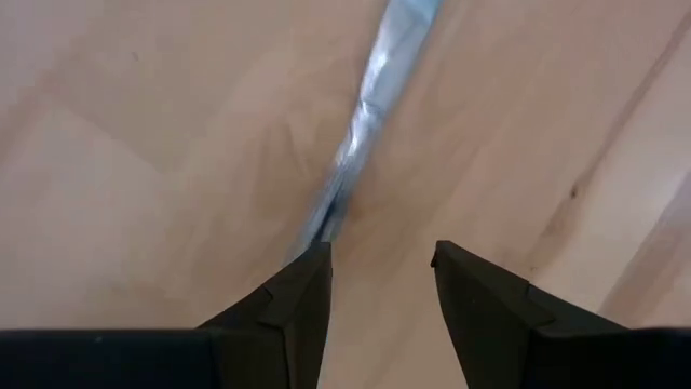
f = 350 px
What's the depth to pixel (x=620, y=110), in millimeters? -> Its depth is about 158 millimeters.
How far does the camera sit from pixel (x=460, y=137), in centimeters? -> Close to 14.5 centimeters.
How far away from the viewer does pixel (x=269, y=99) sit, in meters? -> That's 0.131 meters.
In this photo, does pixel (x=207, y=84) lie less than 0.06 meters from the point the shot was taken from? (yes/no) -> no
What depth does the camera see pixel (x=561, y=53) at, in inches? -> Approximately 6.0 inches.
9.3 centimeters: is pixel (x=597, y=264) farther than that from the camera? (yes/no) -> yes
